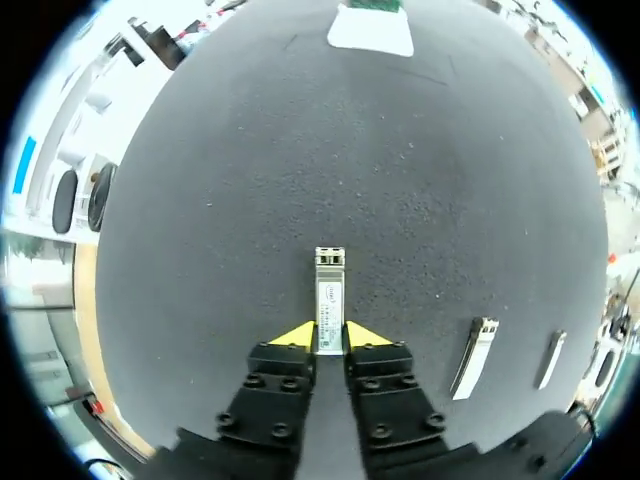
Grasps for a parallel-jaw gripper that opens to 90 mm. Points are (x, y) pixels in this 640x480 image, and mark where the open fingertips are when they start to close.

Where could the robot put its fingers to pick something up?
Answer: [[459, 348], [488, 355]]

